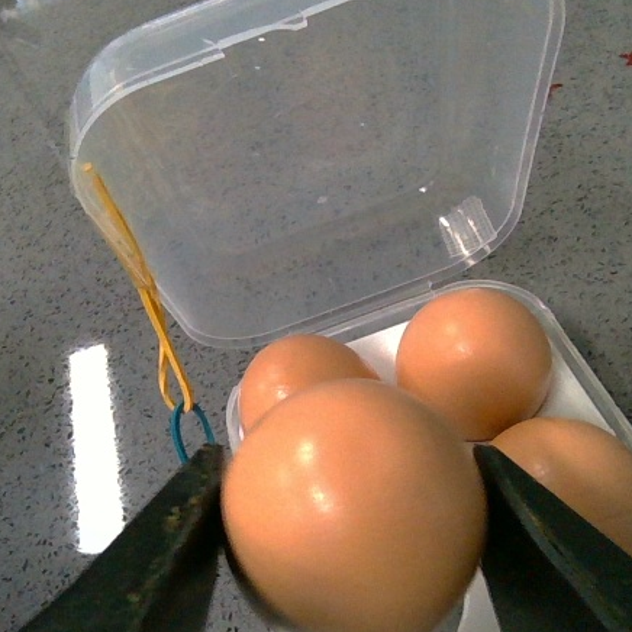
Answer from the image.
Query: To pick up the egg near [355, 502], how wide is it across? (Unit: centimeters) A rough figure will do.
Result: Around 4 centimeters across.
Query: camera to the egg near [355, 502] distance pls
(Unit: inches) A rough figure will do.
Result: Close to 3 inches.
